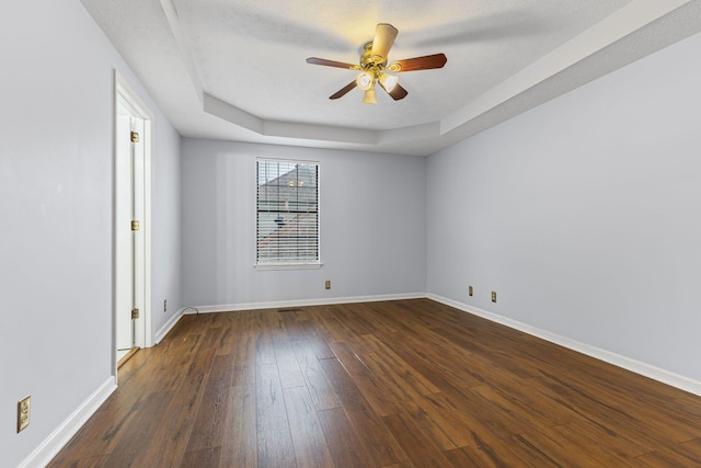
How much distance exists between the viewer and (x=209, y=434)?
1.68m

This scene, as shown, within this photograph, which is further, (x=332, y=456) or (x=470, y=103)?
(x=470, y=103)

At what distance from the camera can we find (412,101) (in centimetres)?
357

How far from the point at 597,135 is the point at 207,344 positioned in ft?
13.3

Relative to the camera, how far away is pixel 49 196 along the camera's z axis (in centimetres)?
151

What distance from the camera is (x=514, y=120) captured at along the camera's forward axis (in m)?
3.57

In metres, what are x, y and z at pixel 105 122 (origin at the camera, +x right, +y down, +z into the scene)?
(-1.63, -0.74, 2.08)

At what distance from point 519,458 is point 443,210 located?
3.75 metres

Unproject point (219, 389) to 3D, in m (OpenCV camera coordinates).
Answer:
(-0.91, 1.08, 2.17)

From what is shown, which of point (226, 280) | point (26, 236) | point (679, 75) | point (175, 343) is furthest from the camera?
point (226, 280)

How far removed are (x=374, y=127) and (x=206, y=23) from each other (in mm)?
2642

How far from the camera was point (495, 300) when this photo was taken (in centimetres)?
384

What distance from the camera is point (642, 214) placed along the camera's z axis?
2.41m

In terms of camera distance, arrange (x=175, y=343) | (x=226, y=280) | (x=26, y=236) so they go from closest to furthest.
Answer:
(x=26, y=236) → (x=175, y=343) → (x=226, y=280)

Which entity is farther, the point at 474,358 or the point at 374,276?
the point at 374,276

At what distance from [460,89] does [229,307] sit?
3.97 meters

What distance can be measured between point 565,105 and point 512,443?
2.95 metres

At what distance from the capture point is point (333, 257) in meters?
4.86

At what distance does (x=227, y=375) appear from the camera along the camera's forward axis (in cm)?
239

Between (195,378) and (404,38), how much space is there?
304 centimetres

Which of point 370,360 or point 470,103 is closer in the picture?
point 370,360

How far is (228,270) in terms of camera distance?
14.4 ft

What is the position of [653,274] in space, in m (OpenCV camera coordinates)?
(2.27, 0.30, 2.35)
